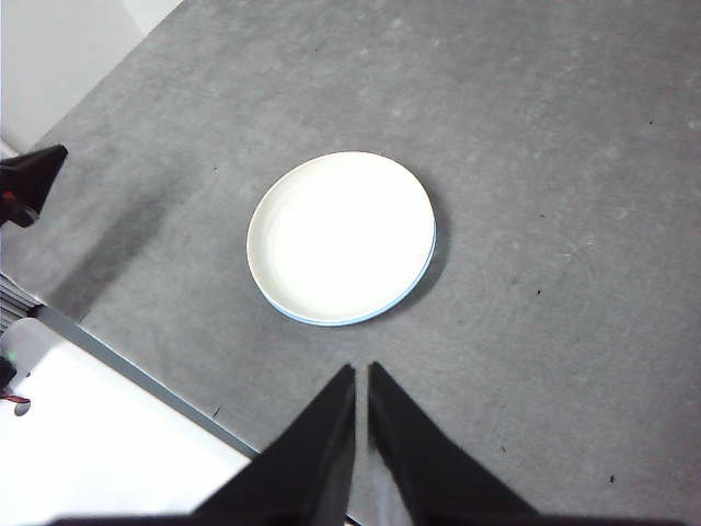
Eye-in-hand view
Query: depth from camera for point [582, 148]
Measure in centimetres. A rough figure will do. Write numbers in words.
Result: Fifty-four centimetres
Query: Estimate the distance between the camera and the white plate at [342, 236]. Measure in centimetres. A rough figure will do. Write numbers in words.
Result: Fifty-four centimetres
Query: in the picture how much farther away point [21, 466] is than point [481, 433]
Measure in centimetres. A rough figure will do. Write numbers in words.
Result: Eight centimetres
